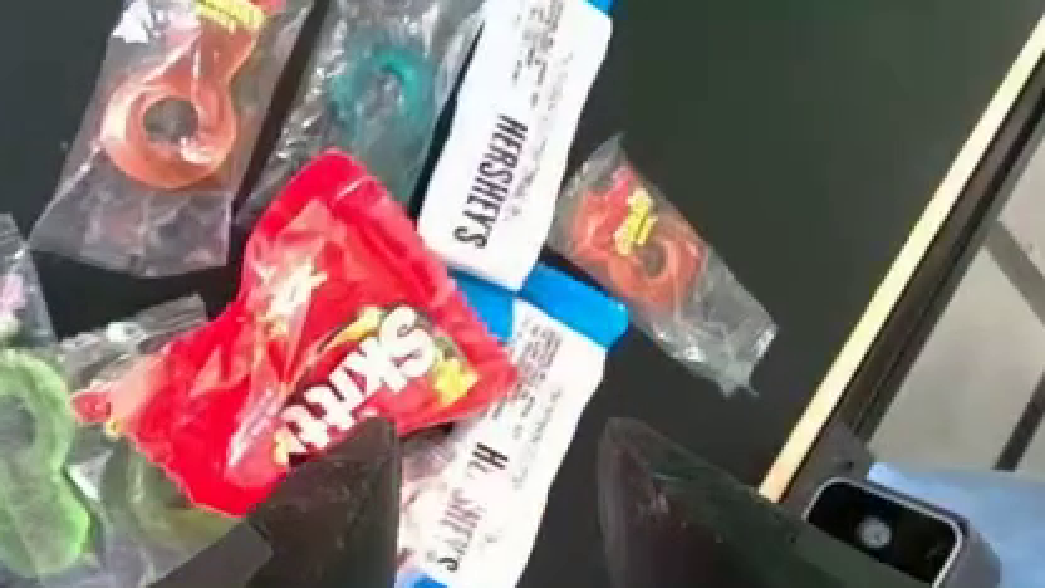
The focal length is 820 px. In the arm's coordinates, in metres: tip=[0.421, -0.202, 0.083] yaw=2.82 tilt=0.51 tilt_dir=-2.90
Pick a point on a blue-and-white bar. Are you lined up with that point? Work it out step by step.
Blue-and-white bar: at (488, 451)
Going straight down, the gripper lands at: (342, 385)
Gap right in the picture ≈ 0.040 m
Gap up in the picture ≈ -0.021 m
Picture right, in the arm's axes = (cos(yaw), sin(yaw)) = (cos(2.82), sin(2.82)) = (-0.949, 0.316)
Picture up, in the arm's axes = (-sin(yaw), cos(yaw)) = (-0.316, -0.949)
Move = gap right × picture right + gap up × picture up = 0.040 × (-0.949, 0.316) + (-0.021) × (-0.316, -0.949) = (-0.031, 0.033) m
Goal = tip + move = (0.421, -0.202) + (-0.031, 0.033) = (0.390, -0.169) m
Distance to move = √((-0.031)² + 0.033²) = 0.045 m
Lined up (within 0.02 m)? 0.045 ≥ 0.02, so no
